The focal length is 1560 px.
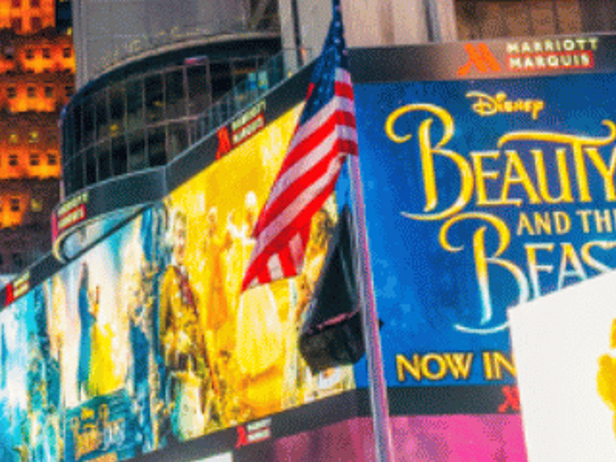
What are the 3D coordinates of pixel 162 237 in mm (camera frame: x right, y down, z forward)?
(-4095, 190, 44704)

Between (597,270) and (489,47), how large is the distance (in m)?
6.02

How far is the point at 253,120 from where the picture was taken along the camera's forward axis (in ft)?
136

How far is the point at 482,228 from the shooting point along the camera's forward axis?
3831cm

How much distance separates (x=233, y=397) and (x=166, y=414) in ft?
11.6

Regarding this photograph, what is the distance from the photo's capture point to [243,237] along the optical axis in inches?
1593

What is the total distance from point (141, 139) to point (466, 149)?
2016 cm

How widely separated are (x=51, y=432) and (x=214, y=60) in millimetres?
15128

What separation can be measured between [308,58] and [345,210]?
26.2 m

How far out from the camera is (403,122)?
3894 centimetres

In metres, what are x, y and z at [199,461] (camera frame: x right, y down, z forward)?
(-2.89, 5.97, 41.74)

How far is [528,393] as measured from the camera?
2566 centimetres

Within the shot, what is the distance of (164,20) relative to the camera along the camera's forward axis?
68419 mm

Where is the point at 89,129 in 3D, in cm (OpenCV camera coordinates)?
(-816, -382, 5961)

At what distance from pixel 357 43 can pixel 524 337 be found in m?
19.1

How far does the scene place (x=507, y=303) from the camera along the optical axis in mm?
37647

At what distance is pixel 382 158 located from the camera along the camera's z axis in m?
38.5

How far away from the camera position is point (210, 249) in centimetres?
4209
